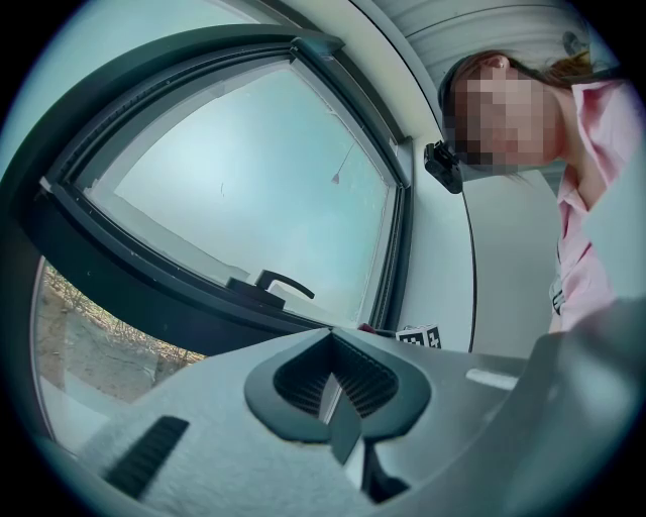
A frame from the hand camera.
### Estimate the true distance between point (223, 256) and point (378, 384).
Options: 65.1 cm | 30.0 cm
30.0 cm

### please estimate depth for point (335, 235)
Options: 28.8 cm | 46.5 cm | 17.8 cm | 11.0 cm
46.5 cm

### Camera-wise, point (378, 384) or point (196, 281), which is closer?
Options: point (378, 384) | point (196, 281)
point (378, 384)

### Depth check: is point (194, 173) in front of point (290, 230) from the camera's point of view?
Options: No | Yes
Yes

### I'd like the distance from the camera to point (223, 256).
Options: 25.6 cm | 15.8 cm | 9.7 cm
25.6 cm

